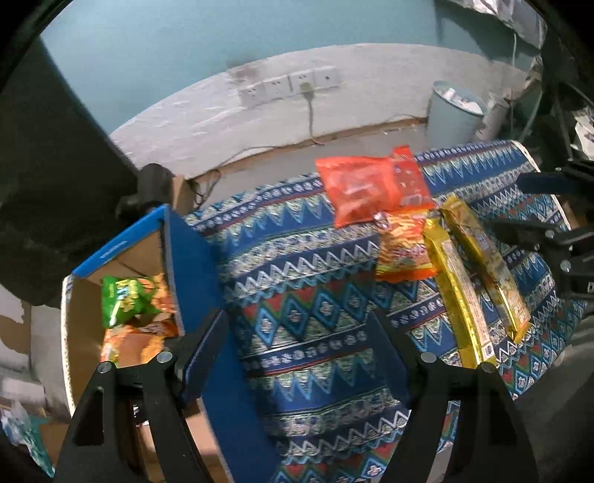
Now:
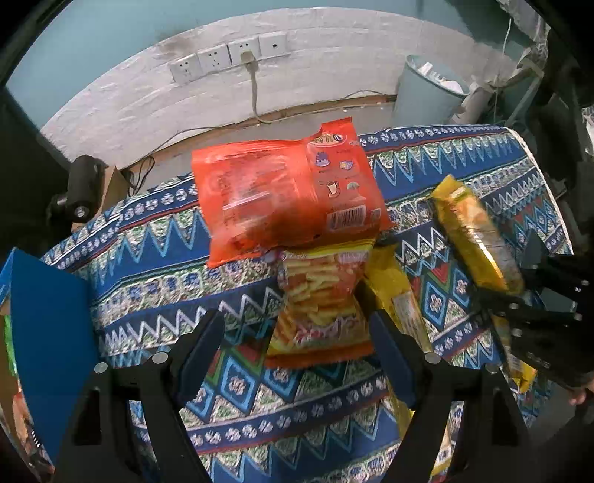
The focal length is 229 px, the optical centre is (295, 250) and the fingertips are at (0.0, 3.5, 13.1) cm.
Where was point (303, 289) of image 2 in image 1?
[398, 229]
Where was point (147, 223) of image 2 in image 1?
[284, 202]
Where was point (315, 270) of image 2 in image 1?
[403, 221]
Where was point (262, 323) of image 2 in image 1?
[368, 261]
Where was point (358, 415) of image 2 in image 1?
[428, 324]
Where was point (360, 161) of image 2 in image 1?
[415, 170]
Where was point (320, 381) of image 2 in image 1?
[404, 298]
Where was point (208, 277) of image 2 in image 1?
[333, 235]
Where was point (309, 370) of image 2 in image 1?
[397, 290]
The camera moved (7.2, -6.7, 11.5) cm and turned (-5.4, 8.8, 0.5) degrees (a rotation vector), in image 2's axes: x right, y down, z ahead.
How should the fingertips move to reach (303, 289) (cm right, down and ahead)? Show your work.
Match in image 1: (398, 229)
Lens distortion: small
Corrected for the turn = (398, 229) rotated by (5.4, -8.8, -0.5) degrees = (359, 208)
Shift in y = 208 − 289 = -81 px
Pixels from centre = 208 − 250 = -42 px
Depth = (focal length × move down − pixels from centre × move ahead) ÷ shift = (229 × (-6.7) − (-42) × 11.5) ÷ (-81) = (-1534.3 − (-483)) ÷ (-81) = -1051.3 ÷ (-81) = 13.0 cm
Right of the camera = (x − centre x) × depth ÷ focal length = (303 − 295) × 13.0 ÷ 229 = 0.5 cm
Down from the camera = (y − centre y) × depth ÷ focal length = (289 − 250) × 13.0 ÷ 229 = 2.2 cm
From the fingertips = (right, down, depth) − fingertips = (0.5, 2.2, 13.0) − (0.0, 3.5, 13.1) = (0.5, -1.3, -0.1) cm
Between the fingers? maybe
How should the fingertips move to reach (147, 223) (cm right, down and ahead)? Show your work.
Match in image 1: (284, 202)
Lens distortion: too large to triangulate
Estimated depth ≈ 17.2 cm
Right of the camera ≈ -13.2 cm
Down from the camera ≈ -2.4 cm
From the fingertips = (right, down, depth) − fingertips = (-13.2, -2.4, 17.2) − (0.0, 3.5, 13.1) = (-13.2, -5.9, 4.1) cm
Between the fingers? no
